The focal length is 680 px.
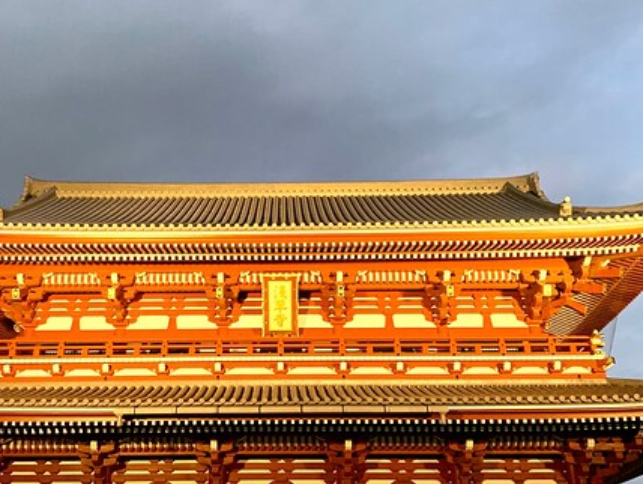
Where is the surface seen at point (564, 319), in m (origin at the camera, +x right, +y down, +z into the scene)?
(7.59, 2.46, 21.96)

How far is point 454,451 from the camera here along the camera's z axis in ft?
51.0

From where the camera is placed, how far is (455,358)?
17.6 m

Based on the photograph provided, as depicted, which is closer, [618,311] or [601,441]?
[601,441]

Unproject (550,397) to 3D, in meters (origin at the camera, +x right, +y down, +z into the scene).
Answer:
(4.84, 3.31, 14.71)

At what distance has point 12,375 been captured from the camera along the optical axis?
16848 mm

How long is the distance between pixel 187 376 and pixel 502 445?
25.5 feet

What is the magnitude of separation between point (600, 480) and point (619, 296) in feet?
20.2

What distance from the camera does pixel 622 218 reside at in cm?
1735

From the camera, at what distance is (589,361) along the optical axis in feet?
58.0

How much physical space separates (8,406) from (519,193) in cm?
1869

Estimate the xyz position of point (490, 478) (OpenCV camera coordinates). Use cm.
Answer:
(398, 560, 1617)

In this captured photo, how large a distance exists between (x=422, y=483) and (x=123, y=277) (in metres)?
9.24

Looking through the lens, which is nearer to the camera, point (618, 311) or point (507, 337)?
point (507, 337)

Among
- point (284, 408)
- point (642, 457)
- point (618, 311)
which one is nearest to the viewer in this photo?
point (284, 408)

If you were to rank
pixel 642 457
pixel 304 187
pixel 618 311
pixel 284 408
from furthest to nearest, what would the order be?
pixel 304 187
pixel 618 311
pixel 642 457
pixel 284 408

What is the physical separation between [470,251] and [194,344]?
7533mm

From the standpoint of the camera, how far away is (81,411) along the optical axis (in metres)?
13.8

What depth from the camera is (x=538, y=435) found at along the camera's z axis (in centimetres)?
1528

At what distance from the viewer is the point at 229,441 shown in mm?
14933

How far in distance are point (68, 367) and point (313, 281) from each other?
6.80m

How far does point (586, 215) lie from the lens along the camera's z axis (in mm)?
18178

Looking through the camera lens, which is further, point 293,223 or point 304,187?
point 304,187
